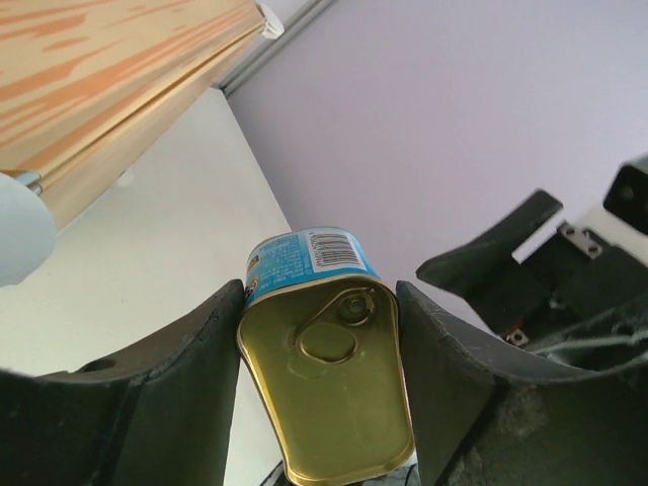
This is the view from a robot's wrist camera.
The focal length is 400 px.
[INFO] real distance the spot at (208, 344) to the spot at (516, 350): 7.0 centimetres
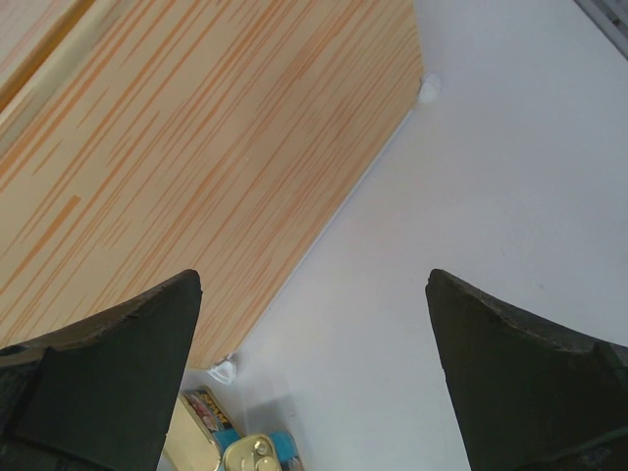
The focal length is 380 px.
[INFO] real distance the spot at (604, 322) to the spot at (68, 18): 42.9 centimetres
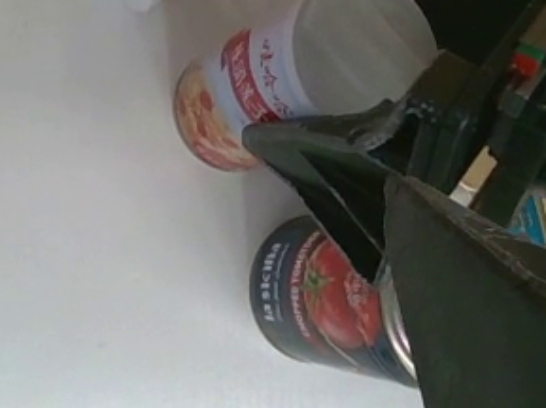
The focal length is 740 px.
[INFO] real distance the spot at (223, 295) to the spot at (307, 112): 13.8 centimetres
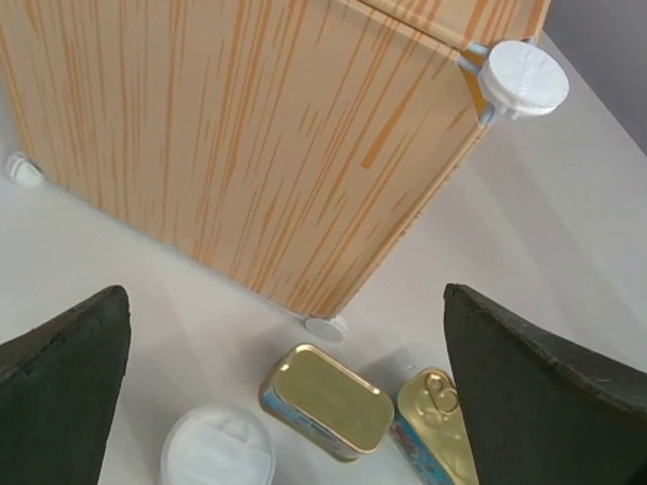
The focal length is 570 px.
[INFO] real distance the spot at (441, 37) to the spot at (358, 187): 11.3 centimetres
